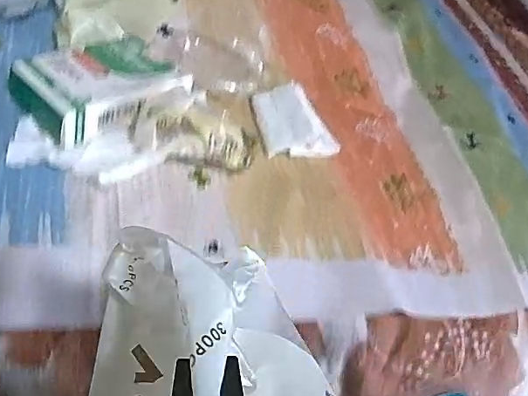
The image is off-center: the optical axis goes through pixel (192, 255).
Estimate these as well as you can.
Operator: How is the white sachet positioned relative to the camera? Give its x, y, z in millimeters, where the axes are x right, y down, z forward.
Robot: (67, -95, 394)
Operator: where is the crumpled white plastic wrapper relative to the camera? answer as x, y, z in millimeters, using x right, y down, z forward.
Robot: (-15, 24, 146)
